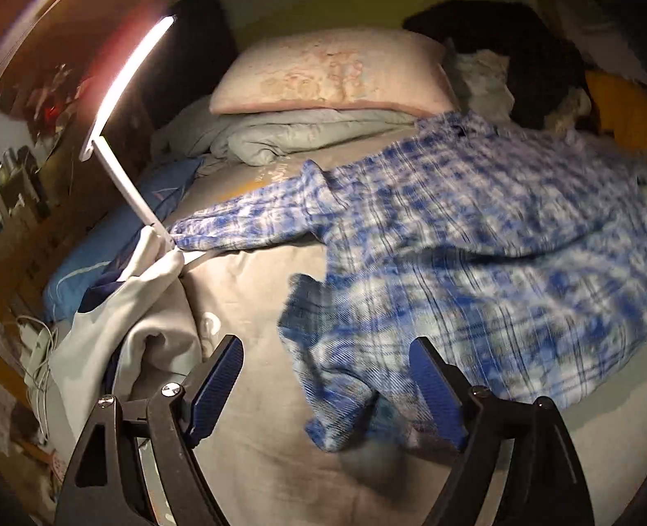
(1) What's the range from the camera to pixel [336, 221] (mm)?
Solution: I'd estimate 318 mm.
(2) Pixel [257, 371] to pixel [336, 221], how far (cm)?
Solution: Looks like 20.3 cm.
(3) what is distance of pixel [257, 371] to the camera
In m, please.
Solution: It's about 0.195 m away.
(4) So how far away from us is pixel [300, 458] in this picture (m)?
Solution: The depth is 0.135 m.
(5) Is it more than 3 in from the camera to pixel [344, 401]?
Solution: yes
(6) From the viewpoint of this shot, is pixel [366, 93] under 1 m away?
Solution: yes
